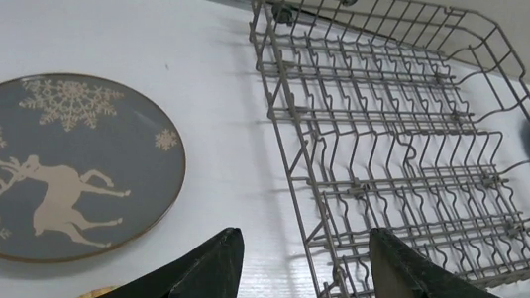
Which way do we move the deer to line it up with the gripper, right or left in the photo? right
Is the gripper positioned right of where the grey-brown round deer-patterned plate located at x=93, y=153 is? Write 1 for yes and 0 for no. 1
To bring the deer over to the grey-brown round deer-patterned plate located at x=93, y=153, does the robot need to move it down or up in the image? up
